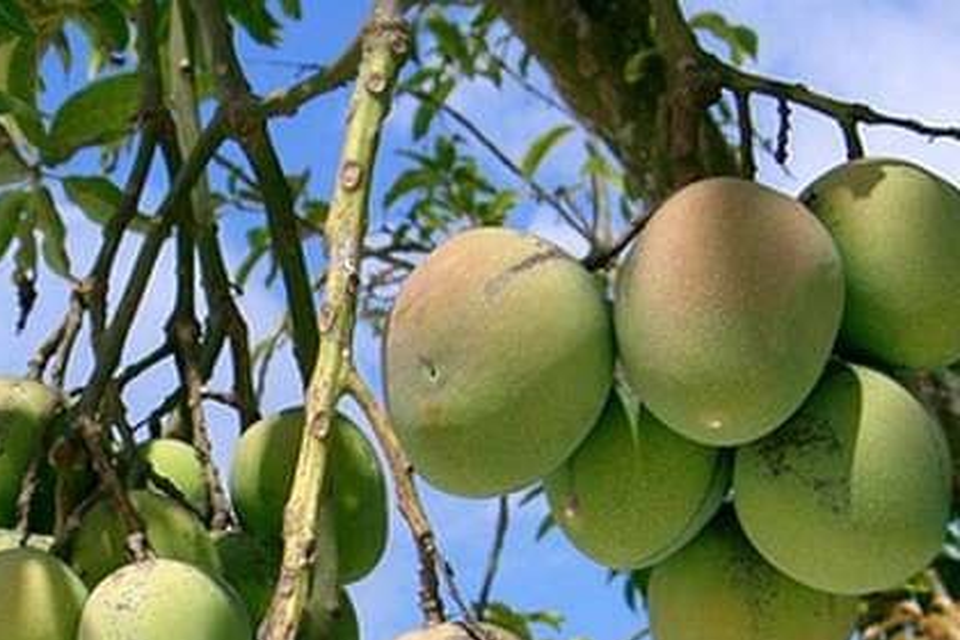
Check whether the width of the mango leaf at <94, 115> is under 2.1 cm.
no
Give me the depth of the mango leaf at <94, 115>.
about 197 cm
